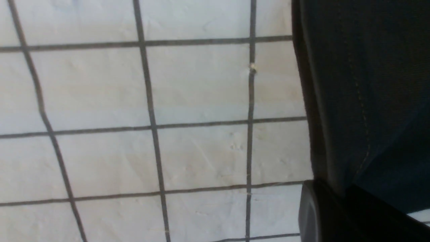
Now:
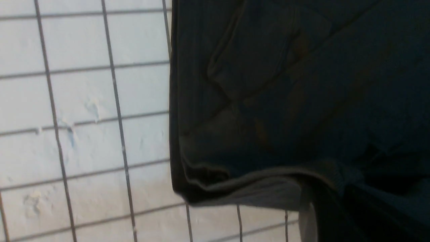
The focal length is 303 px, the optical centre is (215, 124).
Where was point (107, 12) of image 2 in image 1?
out of view
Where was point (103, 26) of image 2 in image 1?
out of view
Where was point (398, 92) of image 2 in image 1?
out of view
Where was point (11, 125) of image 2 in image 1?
out of view
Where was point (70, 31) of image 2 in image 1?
out of view
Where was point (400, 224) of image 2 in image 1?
on the gripper
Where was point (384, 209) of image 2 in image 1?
on the gripper
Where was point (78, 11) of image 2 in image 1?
out of view
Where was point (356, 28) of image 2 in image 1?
out of view
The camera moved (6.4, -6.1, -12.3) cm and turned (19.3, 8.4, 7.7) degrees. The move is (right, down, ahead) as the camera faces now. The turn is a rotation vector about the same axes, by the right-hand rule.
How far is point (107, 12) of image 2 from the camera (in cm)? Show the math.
Same point in image 1: out of view, so can't triangulate
Depth by eye ≈ 23.9 cm
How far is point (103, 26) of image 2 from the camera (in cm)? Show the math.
Same point in image 1: out of view, so can't triangulate
Depth by eye ≈ 23.9 cm
